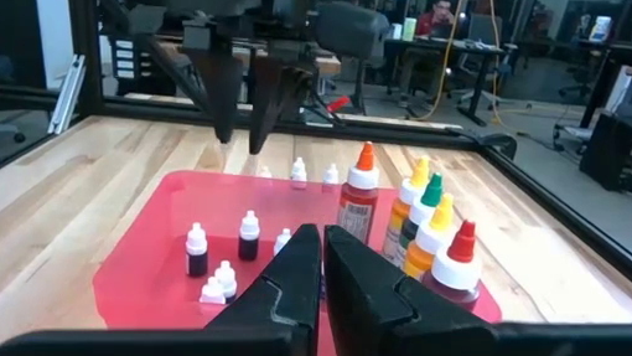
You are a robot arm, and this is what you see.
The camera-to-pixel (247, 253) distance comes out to thirty-eight centimetres.
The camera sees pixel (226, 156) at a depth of sixty-two centimetres.
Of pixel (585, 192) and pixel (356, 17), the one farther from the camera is pixel (585, 192).
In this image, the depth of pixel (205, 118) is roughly seventy-five centimetres.
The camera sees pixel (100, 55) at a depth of seventy-one centimetres.
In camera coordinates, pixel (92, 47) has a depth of seventy centimetres.
